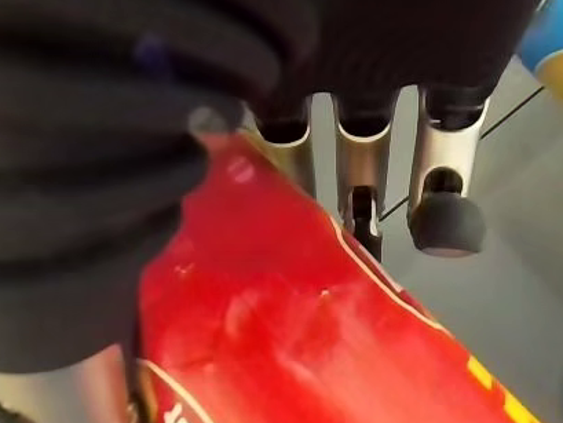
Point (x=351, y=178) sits 154 millimeters from the camera.
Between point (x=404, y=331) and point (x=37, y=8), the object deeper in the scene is point (x=404, y=331).
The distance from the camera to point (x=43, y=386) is 71 millimeters.
